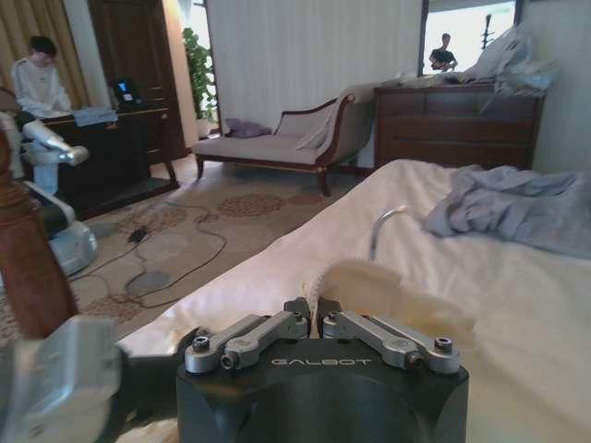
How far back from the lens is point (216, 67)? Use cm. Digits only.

405.0

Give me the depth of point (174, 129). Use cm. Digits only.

463.9

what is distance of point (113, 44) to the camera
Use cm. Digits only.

380.9

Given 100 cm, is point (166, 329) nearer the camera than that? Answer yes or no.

yes

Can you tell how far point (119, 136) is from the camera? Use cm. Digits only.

303.0

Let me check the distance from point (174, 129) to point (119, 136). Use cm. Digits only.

167.7

